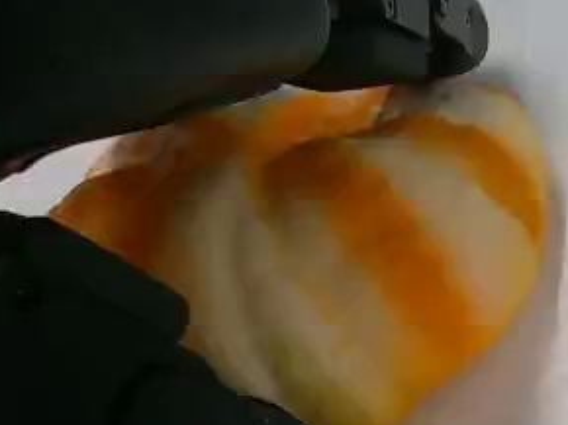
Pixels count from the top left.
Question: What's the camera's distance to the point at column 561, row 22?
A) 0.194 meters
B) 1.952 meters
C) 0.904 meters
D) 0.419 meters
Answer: A

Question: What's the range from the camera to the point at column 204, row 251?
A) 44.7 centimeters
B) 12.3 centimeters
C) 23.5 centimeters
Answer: B

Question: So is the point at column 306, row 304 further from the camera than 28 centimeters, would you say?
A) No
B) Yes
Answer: A

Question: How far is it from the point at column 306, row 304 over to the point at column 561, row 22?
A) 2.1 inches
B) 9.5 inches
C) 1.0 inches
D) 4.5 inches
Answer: D

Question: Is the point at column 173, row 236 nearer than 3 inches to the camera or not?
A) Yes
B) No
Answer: B

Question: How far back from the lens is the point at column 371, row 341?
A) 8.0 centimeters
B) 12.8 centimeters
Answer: B

